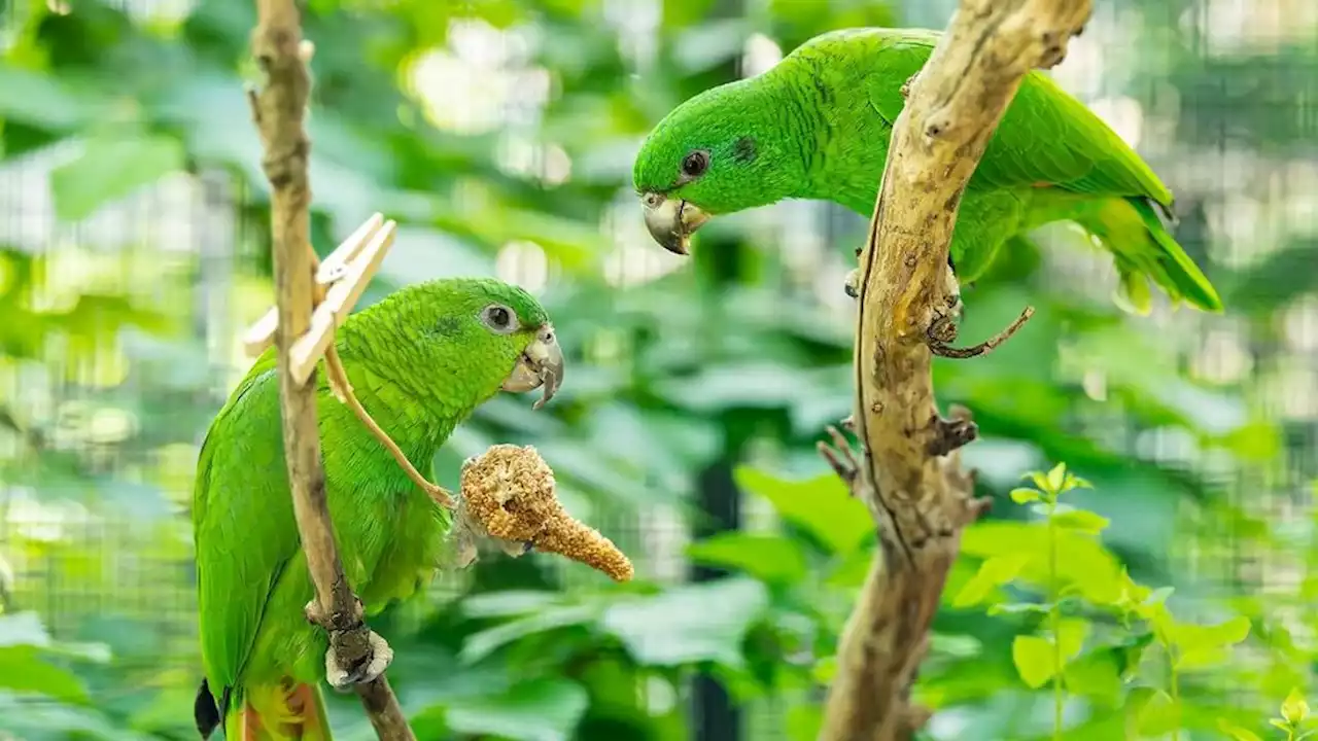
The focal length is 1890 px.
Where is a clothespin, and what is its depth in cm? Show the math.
Position in the image: (335, 291)
Opposite edges: (254, 356), (391, 220)
Apparent span = sqrt((391 - 254)^2 + (356 - 220)^2) = 193 px
Real span ≈ 7.1 cm
Depth = focal length * real span / apparent span = 1890 * 7.1 / 193 = 69.5 cm
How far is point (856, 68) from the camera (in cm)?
92.9
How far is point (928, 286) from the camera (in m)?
0.840
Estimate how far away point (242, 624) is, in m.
0.848
